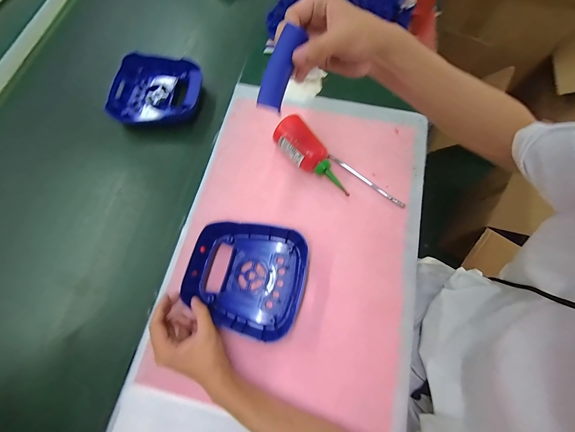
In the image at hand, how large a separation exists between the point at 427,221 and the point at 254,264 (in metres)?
0.96

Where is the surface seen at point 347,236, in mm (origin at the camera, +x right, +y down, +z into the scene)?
(110, 38, 470)

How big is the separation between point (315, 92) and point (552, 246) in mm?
458

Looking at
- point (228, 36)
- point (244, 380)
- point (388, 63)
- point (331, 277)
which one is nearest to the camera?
point (388, 63)

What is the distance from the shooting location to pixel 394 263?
1.455 ft

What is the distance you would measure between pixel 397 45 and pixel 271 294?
36.9 cm

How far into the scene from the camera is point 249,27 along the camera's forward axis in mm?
627

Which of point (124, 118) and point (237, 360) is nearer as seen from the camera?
point (237, 360)

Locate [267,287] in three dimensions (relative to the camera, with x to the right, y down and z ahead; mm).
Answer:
(-33, 114, 409)

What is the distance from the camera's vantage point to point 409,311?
16.57 inches

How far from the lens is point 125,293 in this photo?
0.46 m

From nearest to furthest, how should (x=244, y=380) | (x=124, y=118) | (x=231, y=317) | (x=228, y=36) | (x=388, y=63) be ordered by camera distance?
1. (x=388, y=63)
2. (x=244, y=380)
3. (x=231, y=317)
4. (x=124, y=118)
5. (x=228, y=36)

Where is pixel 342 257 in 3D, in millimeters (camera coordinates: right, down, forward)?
(101, 75, 467)

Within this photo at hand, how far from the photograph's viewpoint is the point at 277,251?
42.7cm

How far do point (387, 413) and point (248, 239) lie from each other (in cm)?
32.8

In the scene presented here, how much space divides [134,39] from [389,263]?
48.40 inches

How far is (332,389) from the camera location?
384mm

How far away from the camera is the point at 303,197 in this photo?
482mm

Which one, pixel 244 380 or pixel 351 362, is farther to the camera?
pixel 351 362

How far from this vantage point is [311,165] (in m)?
0.45

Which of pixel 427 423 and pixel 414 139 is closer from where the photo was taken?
pixel 427 423

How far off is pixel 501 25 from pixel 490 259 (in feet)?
2.49

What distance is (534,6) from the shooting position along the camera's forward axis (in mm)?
740
